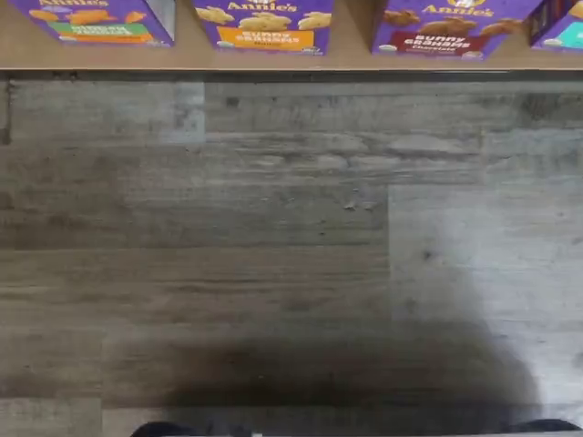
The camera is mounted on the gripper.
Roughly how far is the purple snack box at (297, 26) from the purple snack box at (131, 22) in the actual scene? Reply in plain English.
Between the purple snack box at (297, 26) and the purple snack box at (131, 22), the distance is 17.8cm.
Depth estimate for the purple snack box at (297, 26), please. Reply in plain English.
The purple snack box at (297, 26) lies at roughly 58.2cm from the camera.
